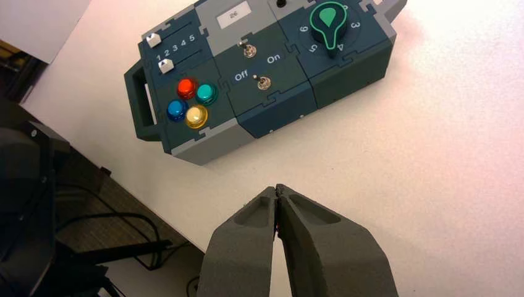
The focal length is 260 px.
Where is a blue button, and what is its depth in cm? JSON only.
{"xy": [177, 107], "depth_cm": 36.0}
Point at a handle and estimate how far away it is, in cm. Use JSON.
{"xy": [146, 129], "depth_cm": 37.8}
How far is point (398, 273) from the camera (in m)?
0.317
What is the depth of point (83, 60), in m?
0.598
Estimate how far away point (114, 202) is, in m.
1.372
